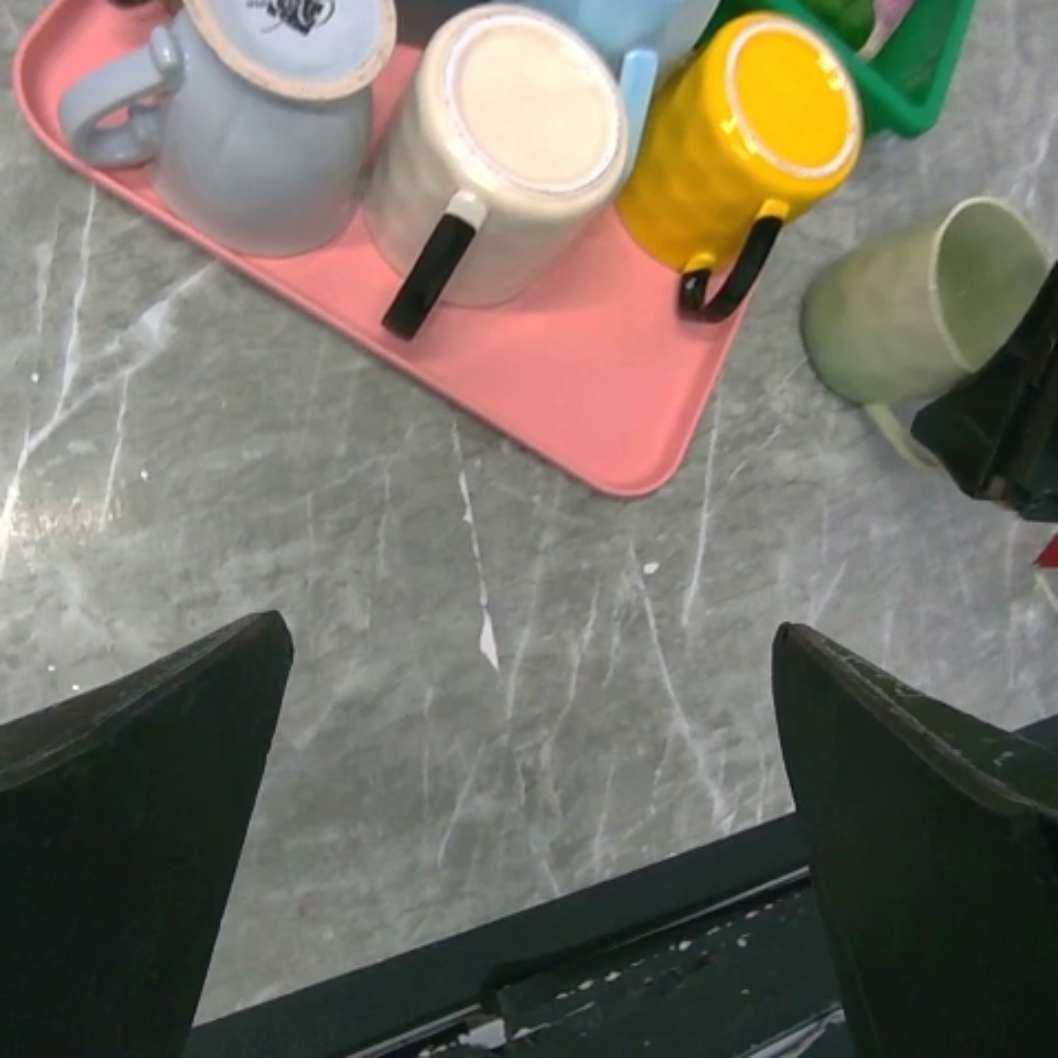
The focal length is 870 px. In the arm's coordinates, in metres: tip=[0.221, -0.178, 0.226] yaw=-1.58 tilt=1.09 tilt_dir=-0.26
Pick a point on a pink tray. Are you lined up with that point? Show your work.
Pink tray: at (587, 380)
Where the gripper would land, going straight down: (308, 651)
Error right in the image ≈ 0.119 m
Error up in the image ≈ 0.128 m
Image right, in the arm's axes = (cos(yaw), sin(yaw)) = (cos(-1.58), sin(-1.58)) = (-0.009, -1.000)
Image up, in the arm's axes = (-sin(yaw), cos(yaw)) = (1.000, -0.009)
Move = error right * image right + error up * image up = 0.119 * (-0.009, -1.000) + 0.128 * (1.000, -0.009) = (0.127, -0.120) m
Target = tip + move = (0.221, -0.178) + (0.127, -0.120) = (0.348, -0.298) m
Distance to move = sqrt(0.127^2 + (-0.120)^2) = 0.175 m
Lined up (within 0.02 m)? 0.175 >= 0.02, so no
